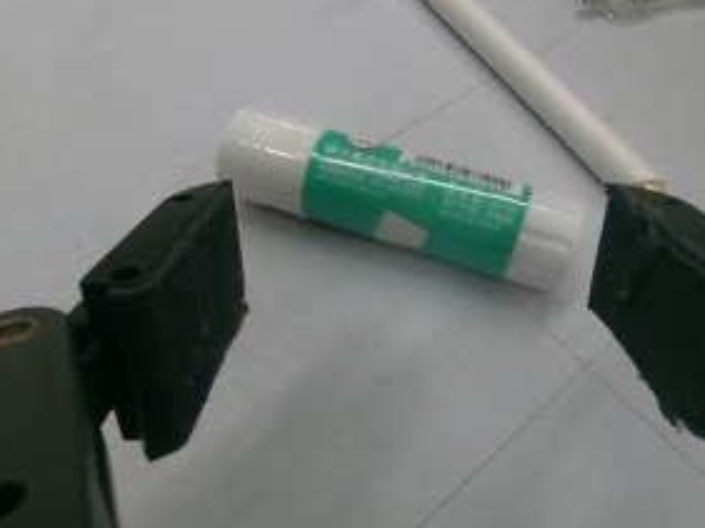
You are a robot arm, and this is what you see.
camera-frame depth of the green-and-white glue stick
Depth: 0.137 m.
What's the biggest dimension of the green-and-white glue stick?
around 0.095 m
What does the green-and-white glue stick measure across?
About 0.023 m across.
